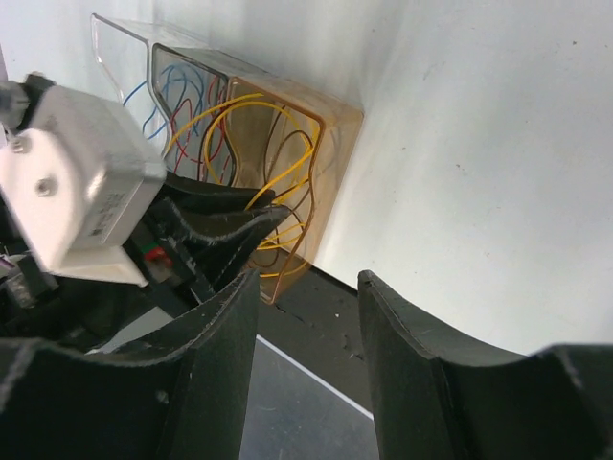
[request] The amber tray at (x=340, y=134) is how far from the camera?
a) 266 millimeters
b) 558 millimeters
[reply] a) 266 millimeters
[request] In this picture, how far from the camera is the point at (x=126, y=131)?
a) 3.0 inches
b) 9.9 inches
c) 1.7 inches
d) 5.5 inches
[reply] d) 5.5 inches
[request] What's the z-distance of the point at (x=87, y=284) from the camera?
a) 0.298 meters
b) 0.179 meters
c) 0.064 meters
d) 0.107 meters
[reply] b) 0.179 meters
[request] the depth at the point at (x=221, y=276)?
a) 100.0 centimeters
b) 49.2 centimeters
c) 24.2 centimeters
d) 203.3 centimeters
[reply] c) 24.2 centimeters
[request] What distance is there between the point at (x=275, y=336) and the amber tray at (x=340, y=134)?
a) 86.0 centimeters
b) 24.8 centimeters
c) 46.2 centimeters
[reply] b) 24.8 centimeters
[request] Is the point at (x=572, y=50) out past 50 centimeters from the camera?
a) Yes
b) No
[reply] b) No
